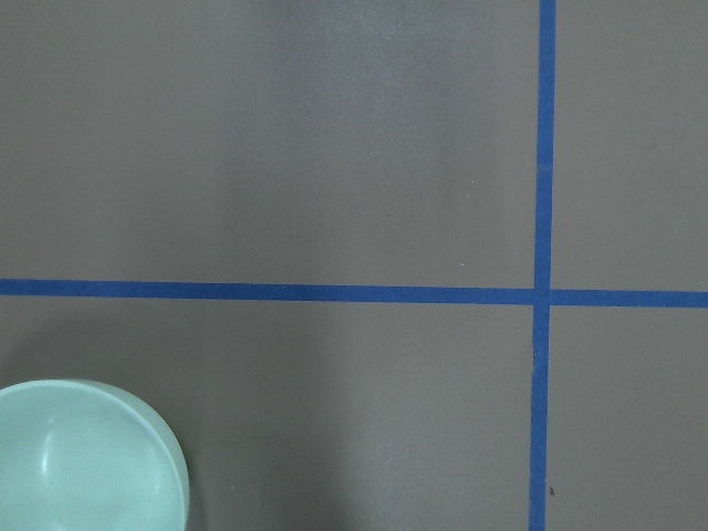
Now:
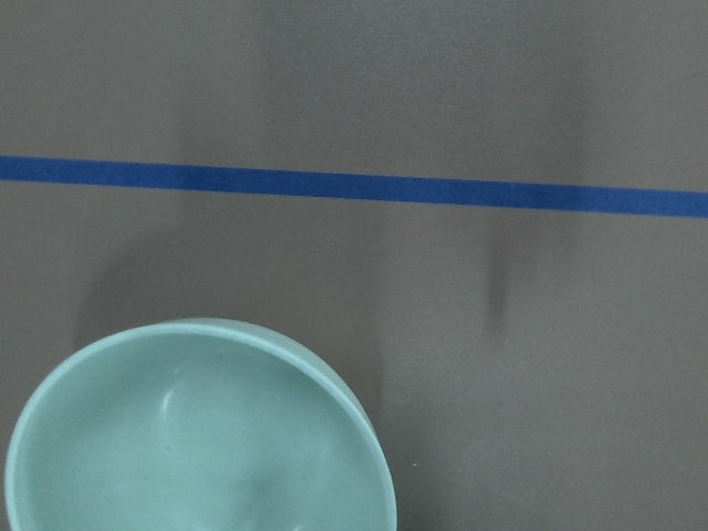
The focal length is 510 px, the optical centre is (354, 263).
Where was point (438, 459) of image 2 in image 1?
[248, 484]
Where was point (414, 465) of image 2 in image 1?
[231, 489]
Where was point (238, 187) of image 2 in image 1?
[107, 295]
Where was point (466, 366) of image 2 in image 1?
[263, 413]
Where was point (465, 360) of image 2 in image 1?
[262, 408]
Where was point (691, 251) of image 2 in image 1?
[402, 327]
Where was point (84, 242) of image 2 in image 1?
[1, 336]
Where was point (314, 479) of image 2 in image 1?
[157, 502]
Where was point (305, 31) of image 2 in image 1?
[150, 198]
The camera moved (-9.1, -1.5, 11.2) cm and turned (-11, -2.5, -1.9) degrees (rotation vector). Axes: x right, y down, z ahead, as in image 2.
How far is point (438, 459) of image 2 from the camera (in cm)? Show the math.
In image 1: (248, 484)
Lens distortion: small
With the camera's turn undone = (248, 484) rotated by (11, 2.5, 1.9) degrees = (271, 371)
Parallax in x = 271 - 438 = -167 px
Pixels from centre = 271 - 354 = -83 px
Depth = (focal length · move right - pixels from centre · move ahead) / parallax = (510 · (-9.1) - (-83) · 11.2) / (-167) = (-4641 - (-929.6)) / (-167) = -3711.4 / (-167) = 22.2 cm
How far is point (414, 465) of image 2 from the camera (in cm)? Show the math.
In image 1: (231, 489)
Lens distortion: small
With the camera's turn undone = (231, 489) rotated by (11, 2.5, 1.9) degrees = (256, 375)
Parallax in x = 256 - 414 = -158 px
Pixels from centre = 256 - 354 = -98 px
Depth = (focal length · move right - pixels from centre · move ahead) / parallax = (510 · (-9.1) - (-98) · 11.2) / (-158) = (-4641 - (-1097.6)) / (-158) = -3543.4 / (-158) = 22.4 cm
